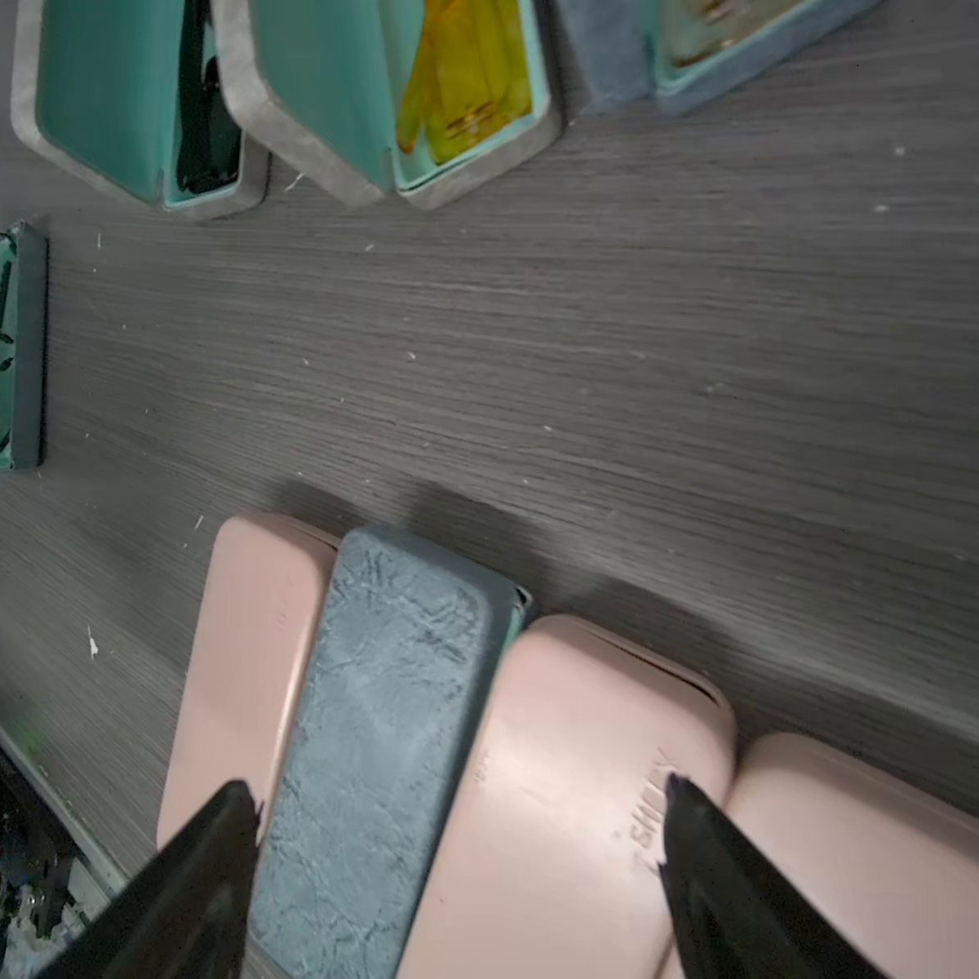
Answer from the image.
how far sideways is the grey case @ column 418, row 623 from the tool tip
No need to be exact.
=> Left: 2 cm.
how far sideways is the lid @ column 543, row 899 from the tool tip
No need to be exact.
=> Right: 2 cm.
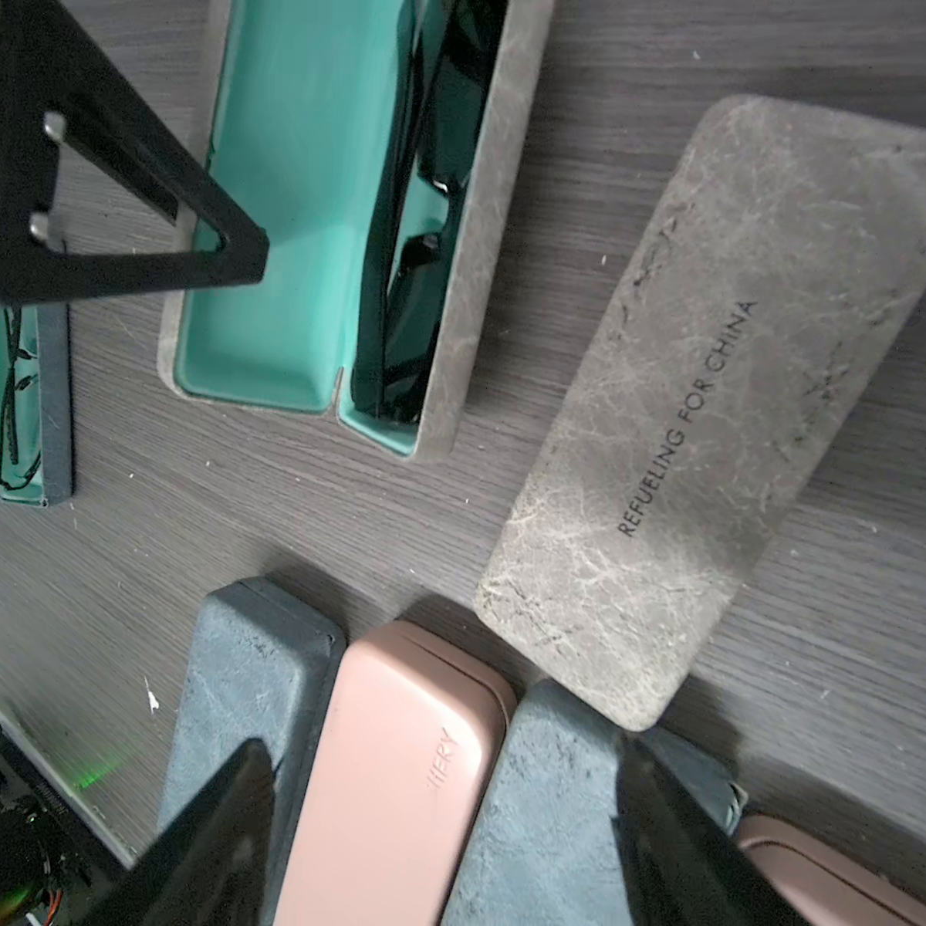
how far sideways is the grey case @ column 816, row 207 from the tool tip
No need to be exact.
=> Right: 9 cm.
